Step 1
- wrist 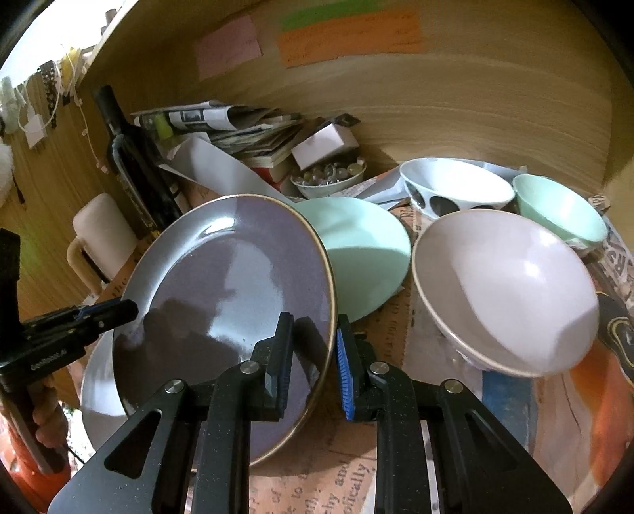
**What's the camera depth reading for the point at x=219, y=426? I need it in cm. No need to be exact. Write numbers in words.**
Five centimetres.

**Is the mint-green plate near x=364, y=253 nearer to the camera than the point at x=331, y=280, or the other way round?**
The point at x=331, y=280.

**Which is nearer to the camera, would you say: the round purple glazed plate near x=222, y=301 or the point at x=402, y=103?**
The round purple glazed plate near x=222, y=301.

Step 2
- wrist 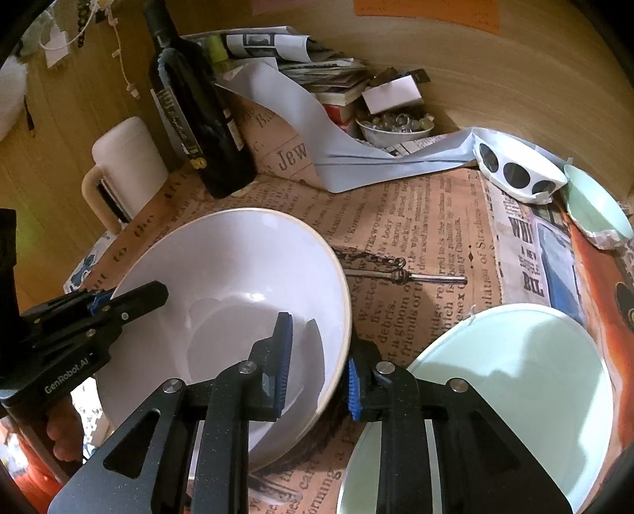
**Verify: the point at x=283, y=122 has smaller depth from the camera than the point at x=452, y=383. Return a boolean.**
False

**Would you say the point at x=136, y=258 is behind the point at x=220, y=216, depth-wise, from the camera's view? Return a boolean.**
True

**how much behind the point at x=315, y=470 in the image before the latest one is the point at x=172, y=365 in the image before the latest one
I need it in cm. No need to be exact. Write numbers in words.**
Four centimetres.

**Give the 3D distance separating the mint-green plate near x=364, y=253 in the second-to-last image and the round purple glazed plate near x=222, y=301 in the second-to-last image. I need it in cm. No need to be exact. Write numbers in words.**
Fifteen centimetres.

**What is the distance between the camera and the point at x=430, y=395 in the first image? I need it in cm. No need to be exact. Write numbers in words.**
Seven centimetres.

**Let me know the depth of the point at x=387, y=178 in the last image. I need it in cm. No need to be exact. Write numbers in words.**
Twenty-five centimetres.

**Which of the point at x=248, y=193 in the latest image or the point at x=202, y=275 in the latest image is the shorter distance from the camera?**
The point at x=202, y=275 in the latest image.

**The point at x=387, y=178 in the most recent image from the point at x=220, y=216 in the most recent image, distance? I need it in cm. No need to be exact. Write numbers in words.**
Eighteen centimetres.

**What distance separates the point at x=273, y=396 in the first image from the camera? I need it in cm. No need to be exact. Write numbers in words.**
Seven centimetres.

